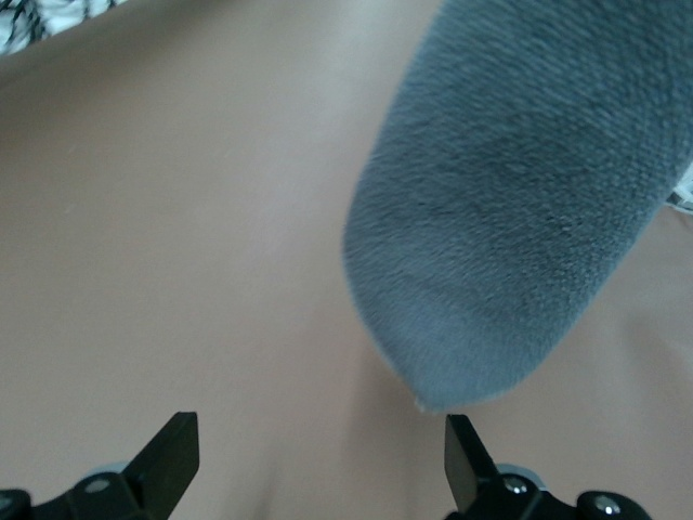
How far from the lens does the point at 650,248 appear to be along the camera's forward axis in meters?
0.583

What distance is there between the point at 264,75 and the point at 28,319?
42.9 cm

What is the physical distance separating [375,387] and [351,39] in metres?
0.634

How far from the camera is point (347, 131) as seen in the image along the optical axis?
0.554m

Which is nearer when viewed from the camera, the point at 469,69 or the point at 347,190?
the point at 469,69

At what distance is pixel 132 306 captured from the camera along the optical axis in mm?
335

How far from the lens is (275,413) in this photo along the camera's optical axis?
31.2 centimetres

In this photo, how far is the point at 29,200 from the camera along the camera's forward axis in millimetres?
366

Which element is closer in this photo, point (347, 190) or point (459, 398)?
point (459, 398)

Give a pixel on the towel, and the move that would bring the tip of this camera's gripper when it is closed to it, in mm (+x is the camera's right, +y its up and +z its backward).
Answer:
[521,218], offset (73, 79, 12)

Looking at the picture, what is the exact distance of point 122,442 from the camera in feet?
0.901

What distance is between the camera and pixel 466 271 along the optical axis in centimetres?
17.3

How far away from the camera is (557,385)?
0.393 m

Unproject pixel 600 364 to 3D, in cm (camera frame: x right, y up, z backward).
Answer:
(25.5, -10.2, -42.4)

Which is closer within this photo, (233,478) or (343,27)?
(233,478)

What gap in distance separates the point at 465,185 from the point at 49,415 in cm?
29.8

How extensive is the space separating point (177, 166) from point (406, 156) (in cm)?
35.5

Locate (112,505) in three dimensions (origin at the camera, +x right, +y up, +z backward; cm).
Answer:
(-5.5, -5.6, -9.7)
